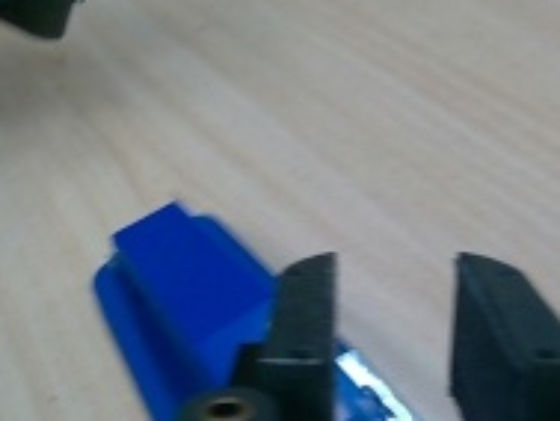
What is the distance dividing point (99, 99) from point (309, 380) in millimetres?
275

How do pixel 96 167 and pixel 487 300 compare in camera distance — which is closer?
pixel 487 300

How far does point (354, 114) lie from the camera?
27.4 cm

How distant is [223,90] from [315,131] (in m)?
0.059

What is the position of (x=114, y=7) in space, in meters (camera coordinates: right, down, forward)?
(-0.095, -0.117, 0.395)

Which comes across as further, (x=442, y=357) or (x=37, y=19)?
(x=37, y=19)

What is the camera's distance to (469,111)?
26.0cm

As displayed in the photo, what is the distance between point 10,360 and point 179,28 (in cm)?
20.9

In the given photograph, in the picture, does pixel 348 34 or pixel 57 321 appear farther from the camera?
pixel 348 34

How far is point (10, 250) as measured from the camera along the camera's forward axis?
253 millimetres

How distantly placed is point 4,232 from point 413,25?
0.206 meters

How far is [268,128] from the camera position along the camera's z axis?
27.8cm

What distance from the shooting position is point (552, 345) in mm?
74

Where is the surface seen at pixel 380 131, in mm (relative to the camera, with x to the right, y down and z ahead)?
(41, -31, 262)

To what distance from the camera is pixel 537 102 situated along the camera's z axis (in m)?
0.256

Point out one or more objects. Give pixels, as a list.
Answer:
- stapler [188,297]

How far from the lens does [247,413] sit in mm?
67

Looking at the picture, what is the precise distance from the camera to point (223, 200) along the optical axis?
0.250 m
